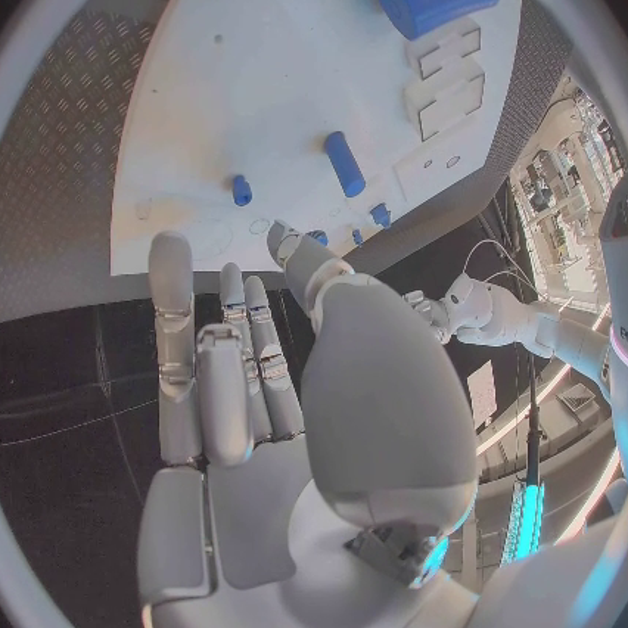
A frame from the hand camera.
- Please give distance of the point at (205, 157) from the point at (154, 152). (Unit: cm)
- 3.4 centimetres
- Give a pixel on a slanted blue peg, and its distance along the optical axis in cm.
- (344, 162), 12.1 centimetres
